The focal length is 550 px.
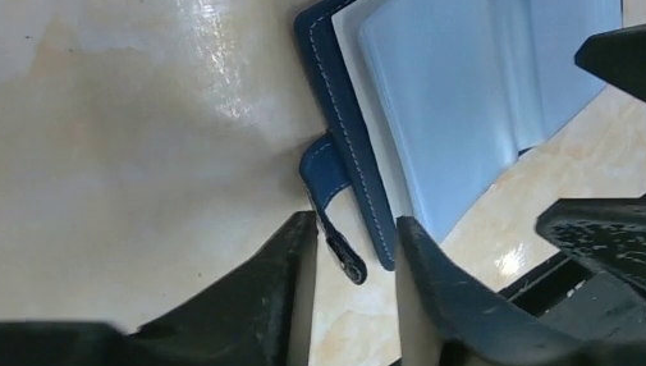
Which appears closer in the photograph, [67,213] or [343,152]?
[67,213]

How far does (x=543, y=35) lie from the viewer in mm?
206

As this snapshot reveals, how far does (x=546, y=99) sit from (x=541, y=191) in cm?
5.7

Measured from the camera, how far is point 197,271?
0.547ft

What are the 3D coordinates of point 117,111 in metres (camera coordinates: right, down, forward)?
(-0.050, -0.018, 0.137)

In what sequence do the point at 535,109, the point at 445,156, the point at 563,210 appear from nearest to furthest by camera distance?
the point at 563,210 → the point at 445,156 → the point at 535,109

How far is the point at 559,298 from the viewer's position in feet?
1.02

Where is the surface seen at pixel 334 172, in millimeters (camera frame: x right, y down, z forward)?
(4, -4, 178)

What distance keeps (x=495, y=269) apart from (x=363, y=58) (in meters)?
0.15

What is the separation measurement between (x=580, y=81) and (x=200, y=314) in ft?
0.68

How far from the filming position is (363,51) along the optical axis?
158 millimetres

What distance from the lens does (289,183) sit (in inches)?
6.86

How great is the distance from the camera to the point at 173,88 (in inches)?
5.62

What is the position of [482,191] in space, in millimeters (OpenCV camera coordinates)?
(64, 3, 217)

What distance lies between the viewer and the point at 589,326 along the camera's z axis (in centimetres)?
34.4

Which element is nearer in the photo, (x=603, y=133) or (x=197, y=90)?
(x=197, y=90)

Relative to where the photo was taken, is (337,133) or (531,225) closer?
(337,133)

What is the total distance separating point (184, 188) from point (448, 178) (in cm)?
9.5

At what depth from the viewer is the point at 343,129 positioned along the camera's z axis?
0.17 m

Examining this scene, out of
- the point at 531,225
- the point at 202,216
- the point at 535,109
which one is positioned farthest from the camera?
the point at 531,225

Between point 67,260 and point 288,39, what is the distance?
8.2cm

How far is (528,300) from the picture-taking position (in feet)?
0.97
